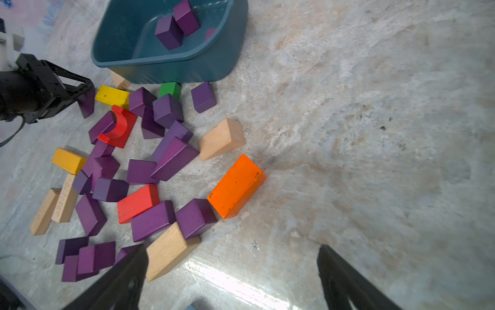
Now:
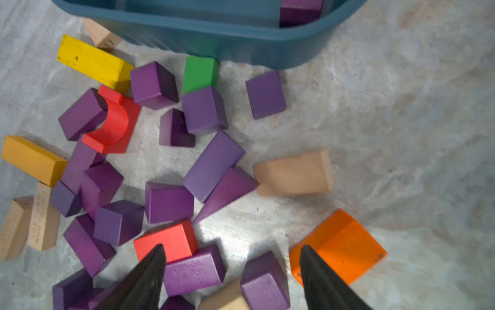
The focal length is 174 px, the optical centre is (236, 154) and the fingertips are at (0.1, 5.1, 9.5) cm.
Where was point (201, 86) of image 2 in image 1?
[164, 95]
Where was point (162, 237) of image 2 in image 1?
[134, 196]
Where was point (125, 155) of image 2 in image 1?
[123, 149]
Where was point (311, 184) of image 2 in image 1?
[223, 140]
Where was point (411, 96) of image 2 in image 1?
[286, 83]
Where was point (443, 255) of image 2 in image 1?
[319, 182]
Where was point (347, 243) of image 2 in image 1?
[238, 169]
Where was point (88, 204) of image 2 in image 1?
[94, 183]
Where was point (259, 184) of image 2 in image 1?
[200, 152]
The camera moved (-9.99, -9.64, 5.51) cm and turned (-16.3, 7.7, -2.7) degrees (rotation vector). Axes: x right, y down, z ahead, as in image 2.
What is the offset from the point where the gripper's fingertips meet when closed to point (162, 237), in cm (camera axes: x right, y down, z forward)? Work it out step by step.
In image 1: (134, 196)
Lens distortion: small
Corrected for the turn = (134, 196) rotated by (16.3, -7.7, 2.7) degrees = (102, 141)
Disparity in y = 141 − 237 = -96 px
Pixels from centre = 141 − 154 = -13 px
Depth = (focal length × move down − pixels from centre × move ahead) ÷ disparity = (174 × (-9.64) − (-13) × 5.51) ÷ (-96) = (-1677.36 − (-71.63)) ÷ (-96) = -1605.73 ÷ (-96) = 16.7 cm
Right of the camera ≈ -7.1 cm
Down from the camera ≈ 7.4 cm
Offset = (right, down, depth) − fingertips = (-7.1, 7.4, 16.7) − (0.1, 5.1, 9.5) = (-7.2, 2.3, 7.2) cm
Between the fingers? no
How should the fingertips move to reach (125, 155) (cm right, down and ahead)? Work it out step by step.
In image 1: (123, 149)
Lens distortion: small
Corrected for the turn = (123, 149) rotated by (16.3, -7.7, 2.7) degrees = (80, 87)
Disparity in y = 87 − 155 = -68 px
Pixels from centre = 87 − 154 = -67 px
Depth = (focal length × move down − pixels from centre × move ahead) ÷ disparity = (174 × (-9.64) − (-67) × 5.51) ÷ (-68) = (-1677.36 − (-369.17)) ÷ (-68) = -1308.19 ÷ (-68) = 19.2 cm
Right of the camera = (x − centre x) × depth ÷ focal length = (125 − 236) × 19.2 ÷ 174 = -12.2 cm
Down from the camera = (y − centre y) × depth ÷ focal length = (155 − 154) × 19.2 ÷ 174 = 0.1 cm
Offset = (right, down, depth) − fingertips = (-12.2, 0.1, 19.2) − (0.1, 5.1, 9.5) = (-12.3, -5.0, 9.7) cm
Between the fingers? no
